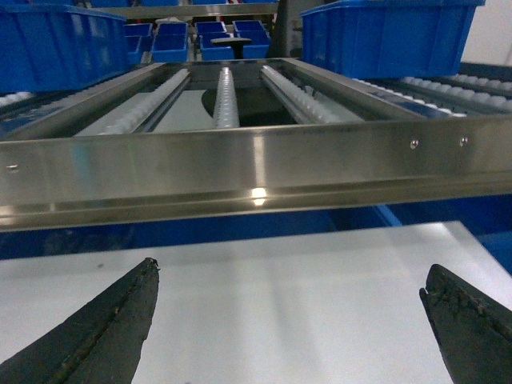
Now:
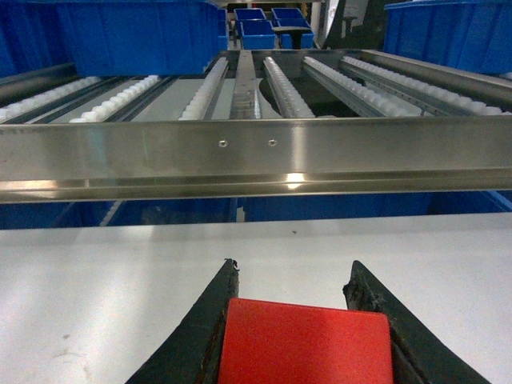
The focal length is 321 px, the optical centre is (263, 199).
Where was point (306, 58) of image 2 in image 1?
[222, 69]
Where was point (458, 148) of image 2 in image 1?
[240, 167]
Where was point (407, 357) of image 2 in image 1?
on the gripper
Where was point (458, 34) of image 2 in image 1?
[347, 38]
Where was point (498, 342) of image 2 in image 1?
out of view
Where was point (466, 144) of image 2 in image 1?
[247, 162]
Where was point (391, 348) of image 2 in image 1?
on the gripper
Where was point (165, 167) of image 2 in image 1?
out of view
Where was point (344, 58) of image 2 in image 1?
[263, 68]
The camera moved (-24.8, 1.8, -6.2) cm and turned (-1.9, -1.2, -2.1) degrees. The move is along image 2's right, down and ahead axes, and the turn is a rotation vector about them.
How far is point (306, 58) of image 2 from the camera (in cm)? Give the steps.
In image 1: (222, 69)
Lens distortion: small
Without the rotation = (222, 69) rotated by (1.9, 1.2, 2.1) degrees = (233, 55)
Shift in x = 233 - 306 = -73 px
Pixels from centre = 233 - 263 = -30 px
Depth = (focal length * move right - pixels from centre * move ahead) / shift = (321 * (-24.8) - (-30) * (-6.2)) / (-73) = (-7960.8 - 186) / (-73) = -8146.8 / (-73) = 111.6 cm
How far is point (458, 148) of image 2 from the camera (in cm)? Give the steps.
In image 1: (240, 167)
Lens distortion: small
Without the rotation = (240, 167) rotated by (1.9, 1.2, 2.1) degrees = (248, 156)
Shift in x = 248 - 458 = -210 px
Pixels from centre = 248 - 263 = -15 px
Depth = (focal length * move right - pixels from centre * move ahead) / shift = (321 * (-24.8) - (-15) * (-6.2)) / (-210) = (-7960.8 - 93) / (-210) = -8053.8 / (-210) = 38.4 cm
